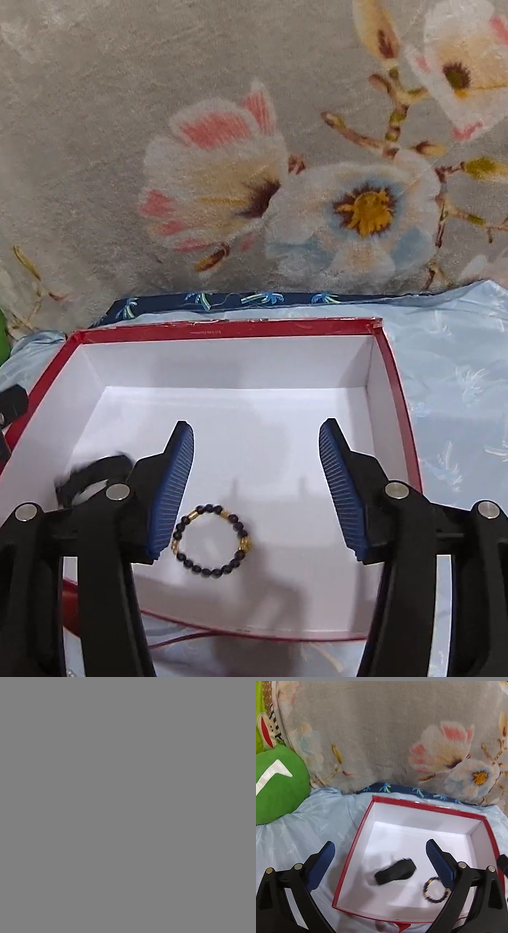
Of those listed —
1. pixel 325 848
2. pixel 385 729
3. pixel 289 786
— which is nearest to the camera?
pixel 325 848

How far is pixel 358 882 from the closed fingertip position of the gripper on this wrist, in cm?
15.5

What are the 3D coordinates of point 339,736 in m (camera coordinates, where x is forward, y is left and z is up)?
(0.283, 0.121, 0.202)

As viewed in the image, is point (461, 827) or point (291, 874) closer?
point (291, 874)

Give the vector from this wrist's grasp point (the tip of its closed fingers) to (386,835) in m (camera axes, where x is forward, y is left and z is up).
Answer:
(0.176, -0.016, -0.041)

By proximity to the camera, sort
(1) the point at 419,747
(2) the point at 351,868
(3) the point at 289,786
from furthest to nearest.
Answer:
1. (3) the point at 289,786
2. (1) the point at 419,747
3. (2) the point at 351,868

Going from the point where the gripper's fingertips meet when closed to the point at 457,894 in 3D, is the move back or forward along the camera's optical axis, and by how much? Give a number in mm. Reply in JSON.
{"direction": "back", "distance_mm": 89}

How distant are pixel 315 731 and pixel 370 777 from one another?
24.1 cm

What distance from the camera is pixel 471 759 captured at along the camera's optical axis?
0.263 meters

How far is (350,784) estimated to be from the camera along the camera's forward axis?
41.6 cm

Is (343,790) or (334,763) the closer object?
(334,763)

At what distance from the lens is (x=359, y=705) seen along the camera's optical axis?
0.688 feet

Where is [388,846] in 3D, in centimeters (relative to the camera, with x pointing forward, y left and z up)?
(28.3, -1.6, -9.8)

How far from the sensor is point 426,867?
0.241 meters

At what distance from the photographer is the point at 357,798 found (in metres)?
0.389

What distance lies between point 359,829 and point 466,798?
1.338ft

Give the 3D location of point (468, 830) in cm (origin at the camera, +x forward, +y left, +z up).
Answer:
(29.0, -26.2, -7.1)

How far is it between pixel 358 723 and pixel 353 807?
0.248m

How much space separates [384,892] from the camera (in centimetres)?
19.9

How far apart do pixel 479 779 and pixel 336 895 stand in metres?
0.484

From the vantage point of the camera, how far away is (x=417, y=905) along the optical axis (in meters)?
0.174

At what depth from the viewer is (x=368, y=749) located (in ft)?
1.018

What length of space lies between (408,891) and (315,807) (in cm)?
37.3

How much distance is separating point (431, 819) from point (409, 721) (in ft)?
0.827

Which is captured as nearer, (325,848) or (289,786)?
(325,848)

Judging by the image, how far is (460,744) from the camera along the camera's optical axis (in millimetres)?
239

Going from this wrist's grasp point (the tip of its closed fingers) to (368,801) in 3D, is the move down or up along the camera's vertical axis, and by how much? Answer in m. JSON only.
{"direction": "up", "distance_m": 0.052}
